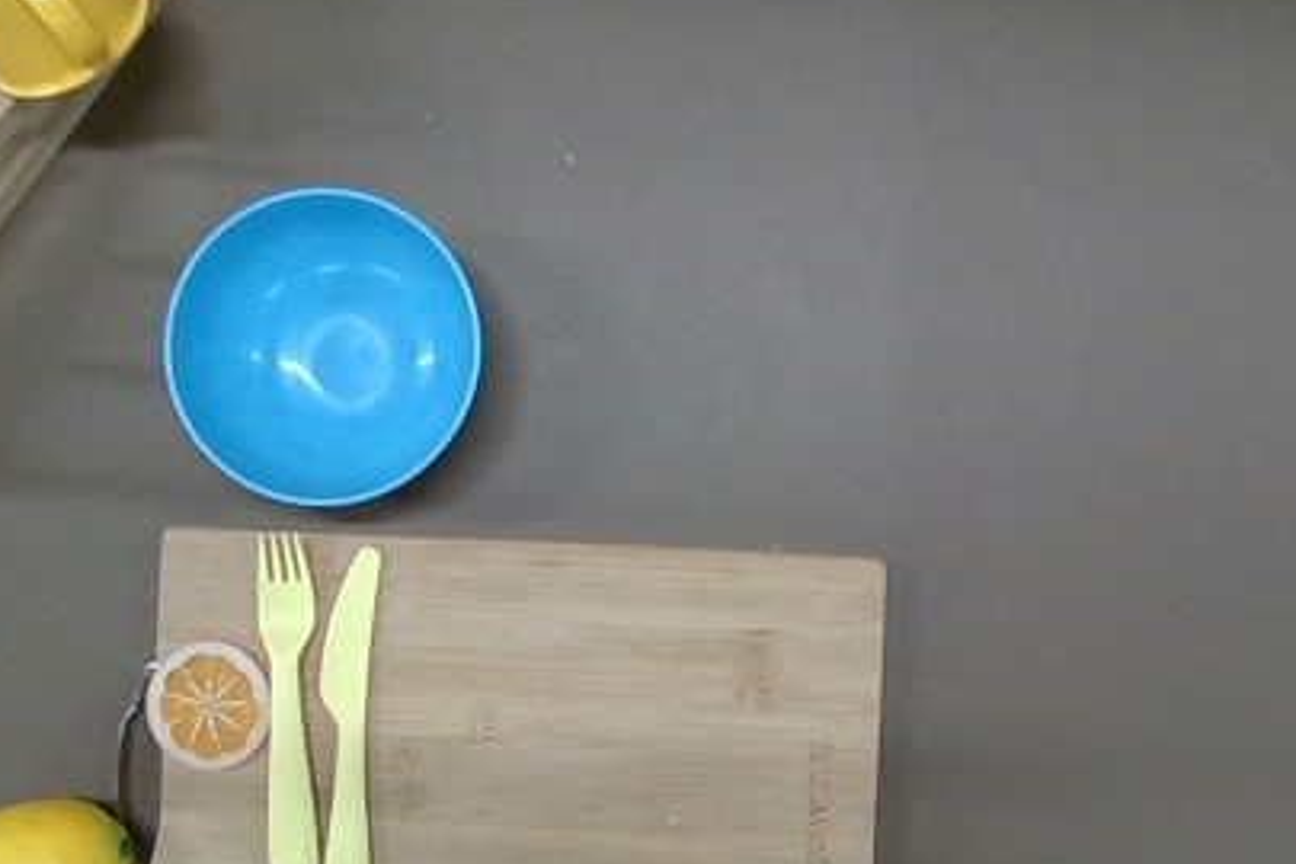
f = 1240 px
Which edge of the photo, right or left, is the orange located at (209, 692) farther from? right
In a per-half count of items, which half's total, left or right, does the orange located at (209, 692) not add to? right
